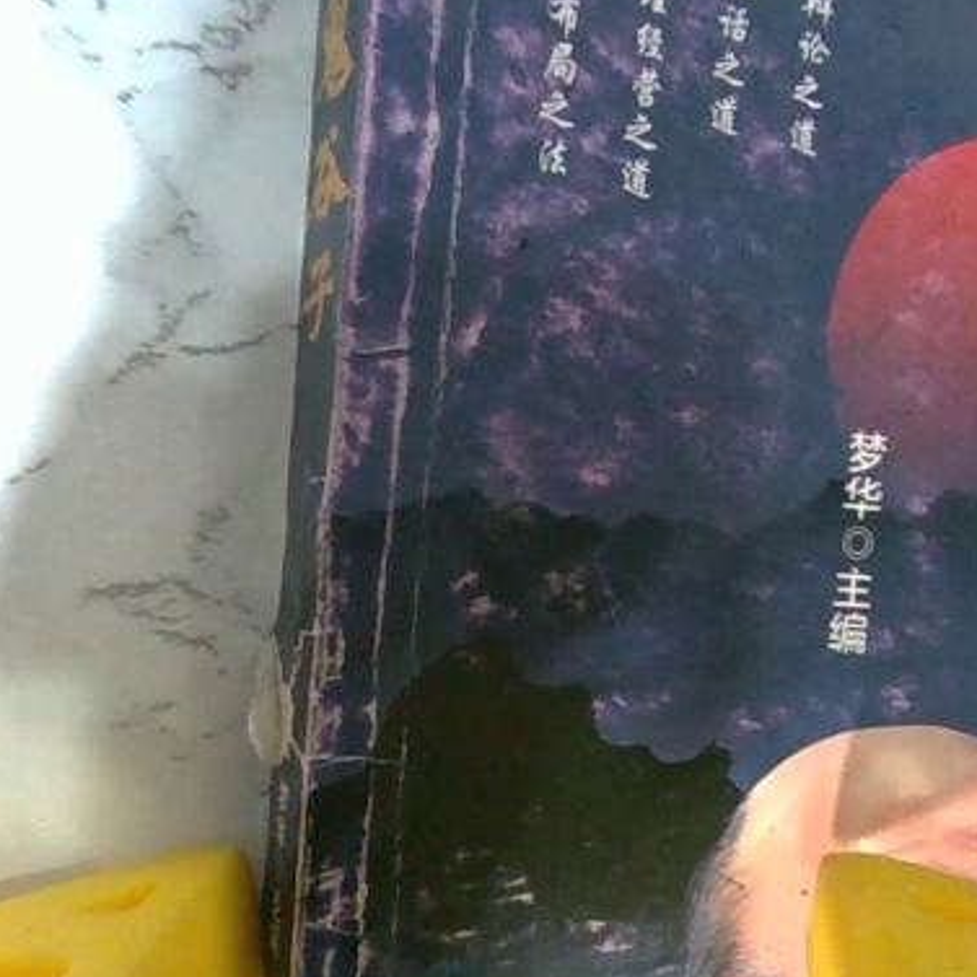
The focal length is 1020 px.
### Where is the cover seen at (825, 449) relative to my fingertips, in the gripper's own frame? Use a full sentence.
You'd move 0.026 m to the right, 0.038 m up and 0.019 m forward.

